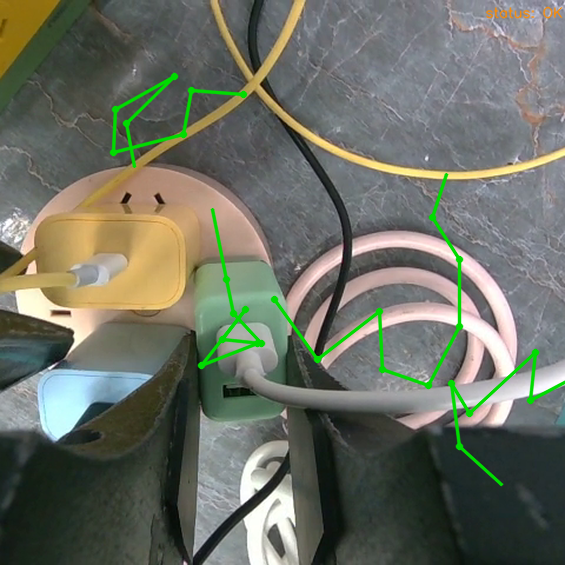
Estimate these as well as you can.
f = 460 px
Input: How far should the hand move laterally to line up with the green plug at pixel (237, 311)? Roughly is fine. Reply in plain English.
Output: It comes to 2 mm left.
